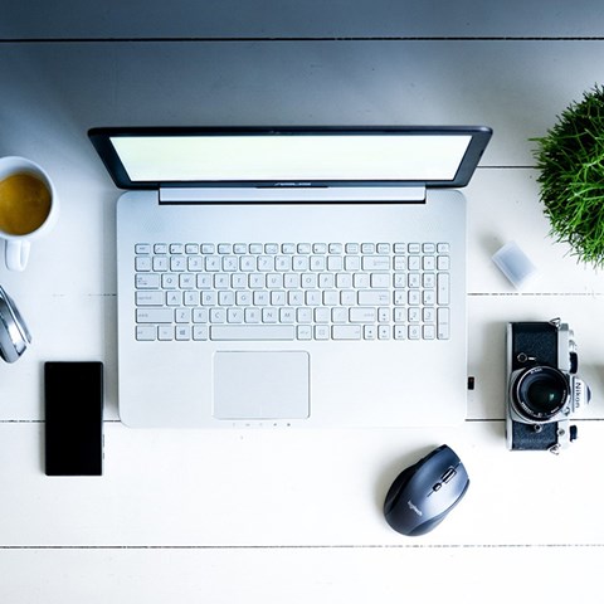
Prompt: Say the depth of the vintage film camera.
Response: 121 cm

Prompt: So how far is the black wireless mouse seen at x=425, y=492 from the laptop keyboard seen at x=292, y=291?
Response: 27 cm

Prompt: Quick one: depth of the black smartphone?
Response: 124 cm

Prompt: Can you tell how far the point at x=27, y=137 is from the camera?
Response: 124 cm

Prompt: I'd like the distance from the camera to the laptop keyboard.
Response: 122 cm

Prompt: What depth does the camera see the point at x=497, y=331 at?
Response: 125 cm

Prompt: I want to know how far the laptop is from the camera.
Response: 122 cm

